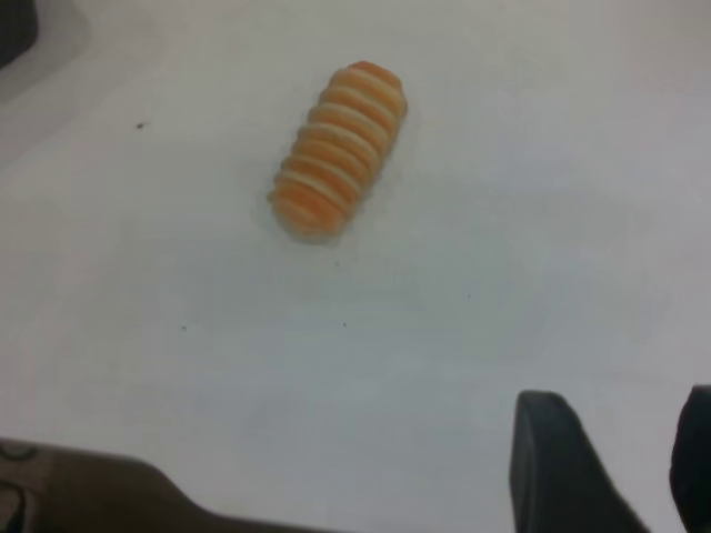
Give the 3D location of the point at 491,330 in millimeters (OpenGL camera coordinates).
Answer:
(94, -38, -447)

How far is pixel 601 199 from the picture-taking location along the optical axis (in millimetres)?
492

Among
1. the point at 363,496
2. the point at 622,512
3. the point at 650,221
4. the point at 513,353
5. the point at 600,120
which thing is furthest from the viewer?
the point at 600,120

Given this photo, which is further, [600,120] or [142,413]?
[600,120]

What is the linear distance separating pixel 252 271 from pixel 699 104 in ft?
1.207

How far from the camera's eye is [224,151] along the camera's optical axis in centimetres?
50.8

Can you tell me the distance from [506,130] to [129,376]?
0.324 meters

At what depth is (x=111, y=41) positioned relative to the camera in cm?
55.2

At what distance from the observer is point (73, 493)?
40.2 cm

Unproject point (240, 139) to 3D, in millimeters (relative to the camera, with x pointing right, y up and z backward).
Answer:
(-82, 101, -513)

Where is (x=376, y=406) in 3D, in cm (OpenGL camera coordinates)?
(1.7, -8.5, -42.5)

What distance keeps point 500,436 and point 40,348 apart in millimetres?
298

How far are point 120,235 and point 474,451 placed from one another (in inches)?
11.00

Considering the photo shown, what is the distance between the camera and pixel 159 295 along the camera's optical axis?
0.456 metres

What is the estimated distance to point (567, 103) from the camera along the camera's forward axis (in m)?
0.529

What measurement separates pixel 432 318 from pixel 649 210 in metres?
0.180

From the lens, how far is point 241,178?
0.497 m

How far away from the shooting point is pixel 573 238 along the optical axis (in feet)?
1.567

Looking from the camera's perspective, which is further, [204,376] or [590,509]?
[204,376]

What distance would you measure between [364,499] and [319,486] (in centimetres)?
2.8

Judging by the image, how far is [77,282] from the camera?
460mm

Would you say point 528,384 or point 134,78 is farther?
point 134,78

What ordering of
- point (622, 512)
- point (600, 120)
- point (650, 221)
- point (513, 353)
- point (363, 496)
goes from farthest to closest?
point (600, 120) → point (650, 221) → point (513, 353) → point (363, 496) → point (622, 512)
